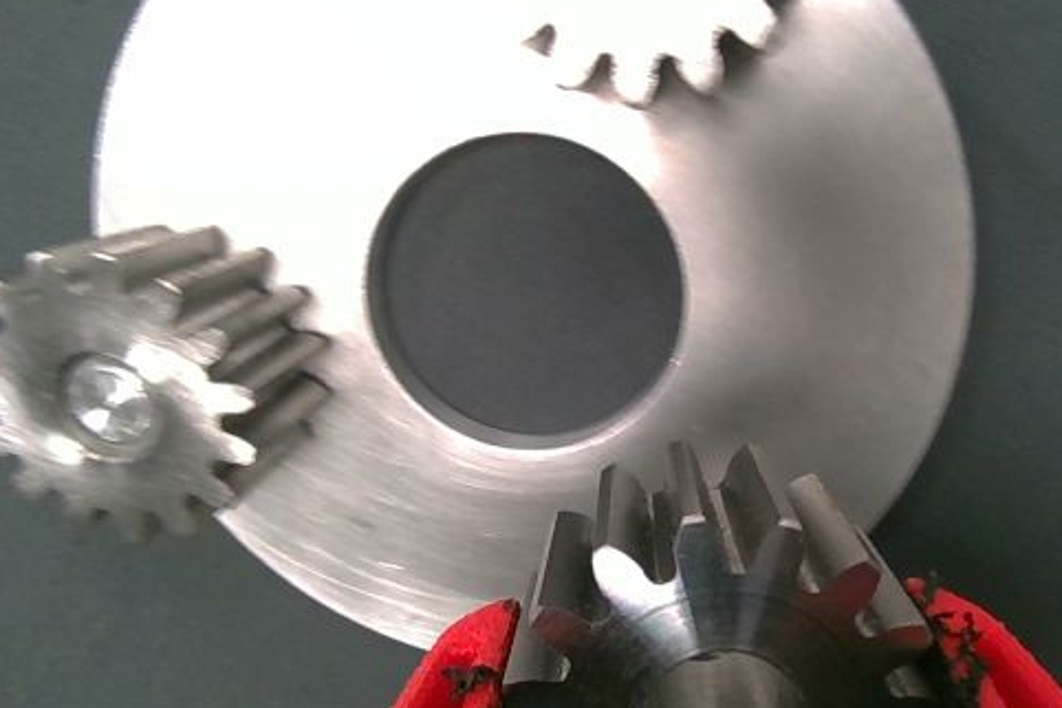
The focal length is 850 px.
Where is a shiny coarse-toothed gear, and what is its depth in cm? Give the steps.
Position in the image: (144, 384)
Edge pixels: (14, 479), (254, 252)
Span in pixels = √((254 − 14)² + (479 − 252)²) = 330 px
Actual span ≈ 4.6 cm
Distance = focal length × actual span ÷ span in pixels = 850 × 4.6 ÷ 330 = 11.8 cm
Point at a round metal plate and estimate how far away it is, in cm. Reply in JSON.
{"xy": [320, 43], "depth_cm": 12.5}
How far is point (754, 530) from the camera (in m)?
0.080
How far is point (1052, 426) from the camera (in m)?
0.145
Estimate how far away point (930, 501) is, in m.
0.149
